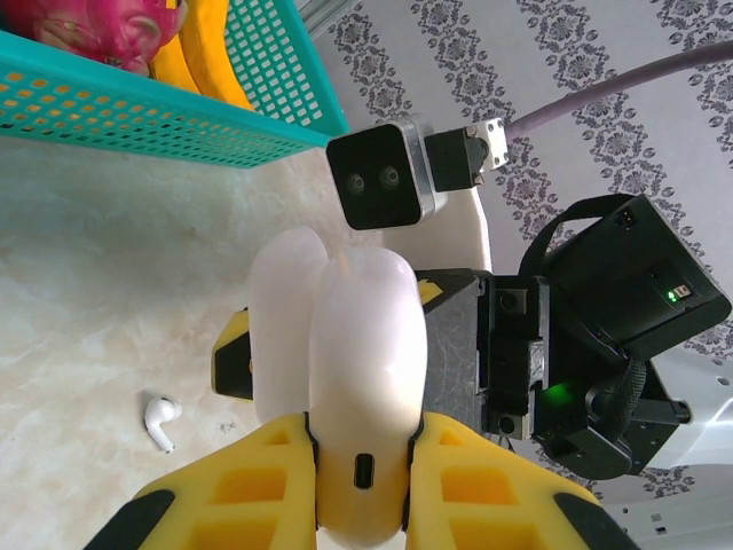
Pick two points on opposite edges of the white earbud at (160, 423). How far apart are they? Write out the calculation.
Physical span ≈ 2.6 cm
Endpoints: (157, 443), (166, 398)
Span in the image = √((166 − 157)² + (443 − 398)²) = 46 px
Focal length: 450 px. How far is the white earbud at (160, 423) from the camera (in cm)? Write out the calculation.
Depth = focal length × physical span / span in the image = 450 × 2.6 / 46 = 25.4 cm
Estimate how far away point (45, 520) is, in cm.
20.9
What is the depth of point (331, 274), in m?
0.085
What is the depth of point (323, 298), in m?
0.082
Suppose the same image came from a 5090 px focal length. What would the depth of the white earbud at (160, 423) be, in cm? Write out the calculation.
Depth = focal length × physical span / span in the image = 5090 × 2.6 / 46 = 287.7 cm
